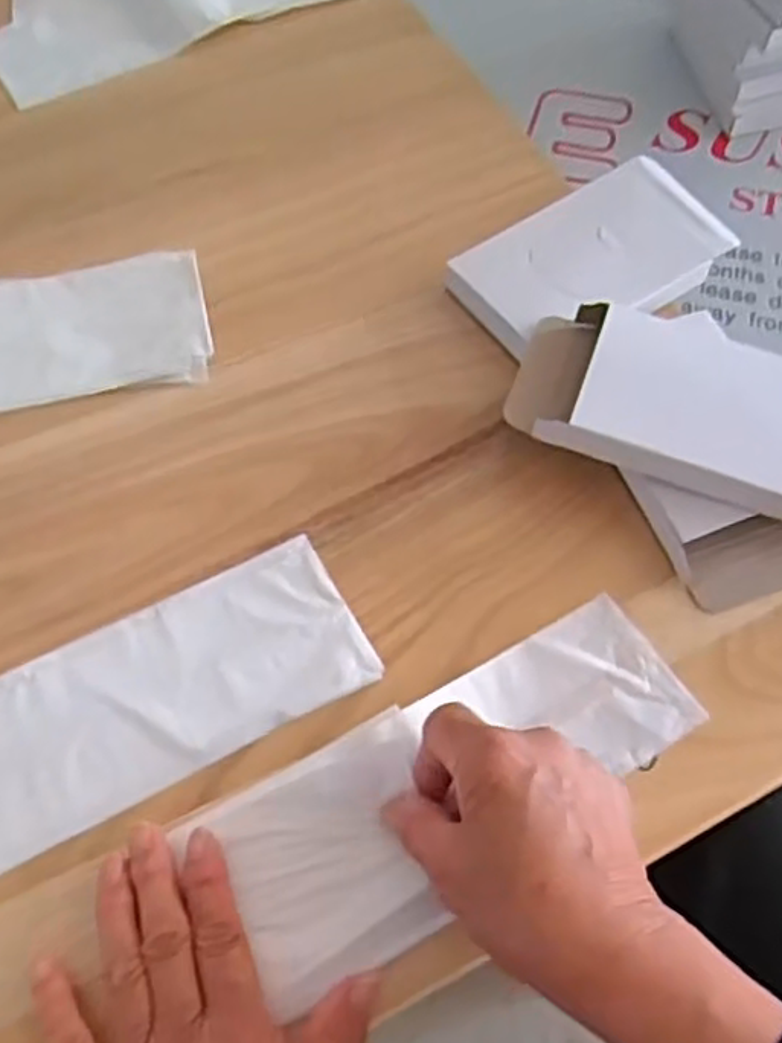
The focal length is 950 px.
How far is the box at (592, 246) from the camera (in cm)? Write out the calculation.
Opposite edges: (482, 326), (702, 205)
Real size ≈ 14.4 cm
Apparent size = √((702 - 482)² + (326 - 205)²) = 251 px
Depth = focal length × real size / apparent size = 950 × 14.4 / 251 = 54.5 cm
